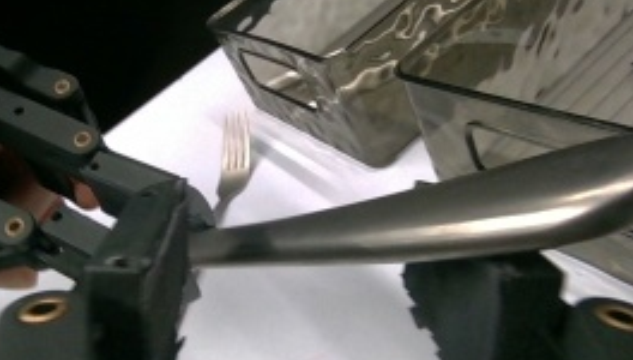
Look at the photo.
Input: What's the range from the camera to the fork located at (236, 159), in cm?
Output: Close to 36.2 centimeters.
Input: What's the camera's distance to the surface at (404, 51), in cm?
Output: 26.9 centimeters, roughly.
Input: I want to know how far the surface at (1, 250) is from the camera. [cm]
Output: Around 12.7 centimeters.
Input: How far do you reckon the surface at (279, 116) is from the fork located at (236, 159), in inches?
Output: About 1.7 inches apart.
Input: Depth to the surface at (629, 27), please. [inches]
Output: 11.9 inches or so.
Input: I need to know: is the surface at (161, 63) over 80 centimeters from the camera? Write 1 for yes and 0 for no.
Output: 1
